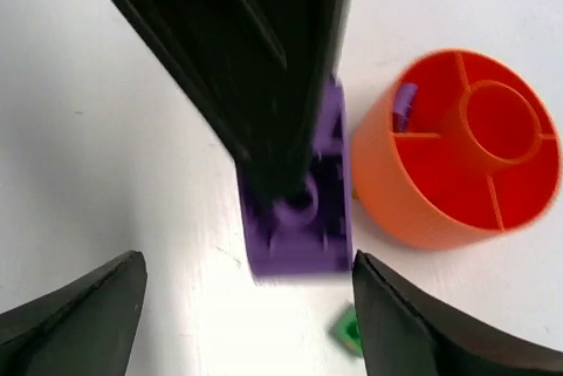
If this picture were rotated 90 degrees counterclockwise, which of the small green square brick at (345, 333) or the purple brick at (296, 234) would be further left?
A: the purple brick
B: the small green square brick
A
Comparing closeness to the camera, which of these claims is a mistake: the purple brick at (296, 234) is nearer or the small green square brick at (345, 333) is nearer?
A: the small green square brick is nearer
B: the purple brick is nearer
A
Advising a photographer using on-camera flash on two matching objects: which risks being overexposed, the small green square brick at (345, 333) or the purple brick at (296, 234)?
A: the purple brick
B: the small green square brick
A
